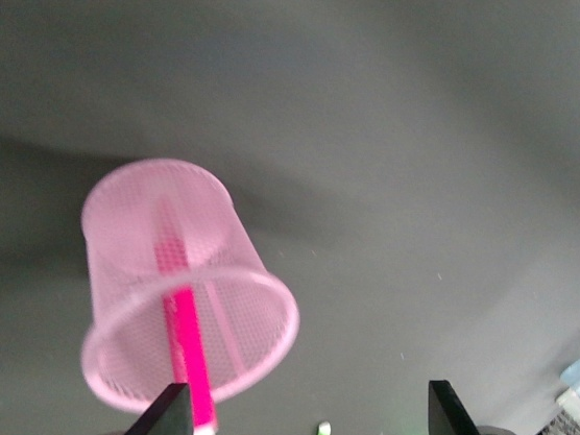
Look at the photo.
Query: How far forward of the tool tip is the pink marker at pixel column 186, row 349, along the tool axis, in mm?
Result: 25 millimetres
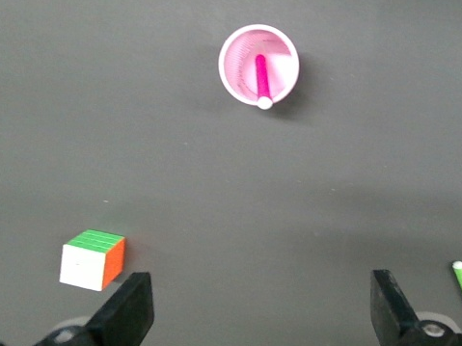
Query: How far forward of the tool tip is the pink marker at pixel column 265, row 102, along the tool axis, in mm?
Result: 260 millimetres
